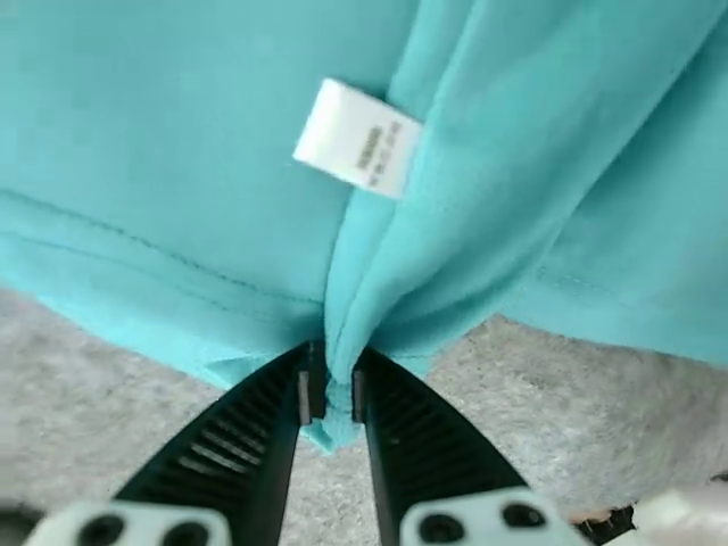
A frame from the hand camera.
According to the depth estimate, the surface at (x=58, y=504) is 15.5 centimeters from the camera.
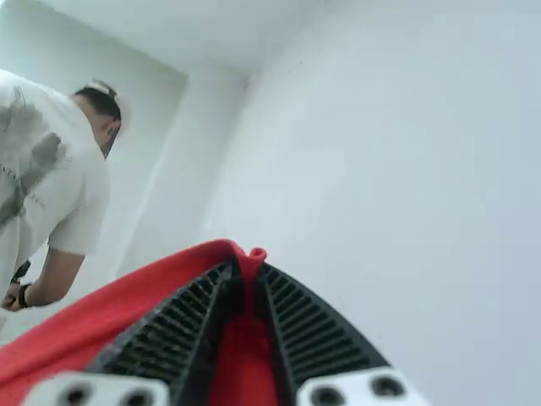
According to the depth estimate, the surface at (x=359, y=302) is 44.3 centimeters from the camera.
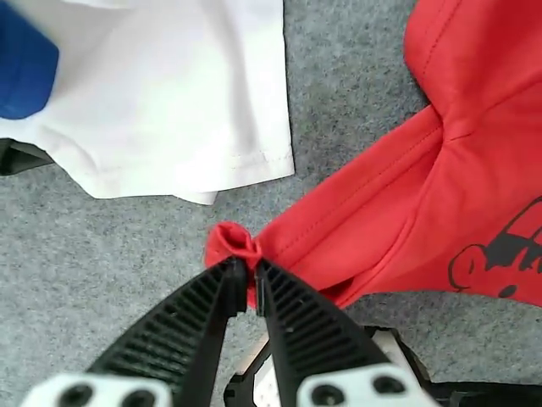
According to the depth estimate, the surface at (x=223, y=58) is 18.4 centimeters from the camera.
